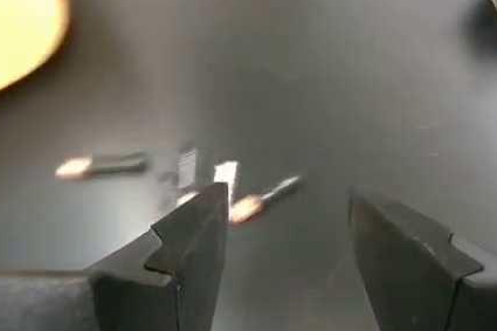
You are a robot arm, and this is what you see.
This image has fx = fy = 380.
Whether the small cylindrical batteries at [188, 164] is to the gripper's right. No.
How far does the arm still need to advance before the fingertips are even with the small cylindrical batteries at [188, 164]? Report lengths in inches. 3.7 inches.
